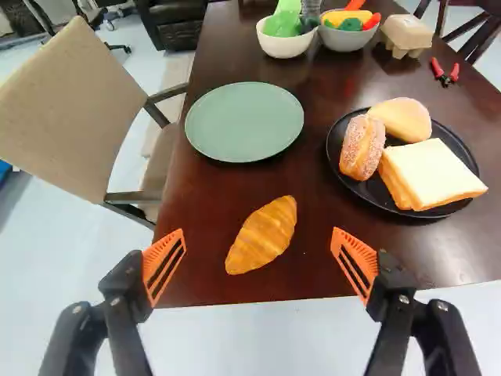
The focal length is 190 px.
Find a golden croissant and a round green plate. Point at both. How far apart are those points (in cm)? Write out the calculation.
Golden croissant: at (264, 236), depth ≈ 24.7 cm
Round green plate: at (244, 122), depth ≈ 41.3 cm
Offset across the image ≈ 21.8 cm
Depth offset = 41.3 - 24.7 = 16.6 cm
Distance = sqrt(offset across the image^2 + depth offset^2) = sqrt(21.8^2 + 16.6^2) = 27.4 cm
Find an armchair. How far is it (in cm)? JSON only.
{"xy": [78, 101], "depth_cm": 45.2}
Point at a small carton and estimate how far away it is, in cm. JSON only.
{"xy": [408, 32], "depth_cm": 47.2}
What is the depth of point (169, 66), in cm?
209.0
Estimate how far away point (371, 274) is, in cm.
11.9
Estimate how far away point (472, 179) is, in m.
0.272
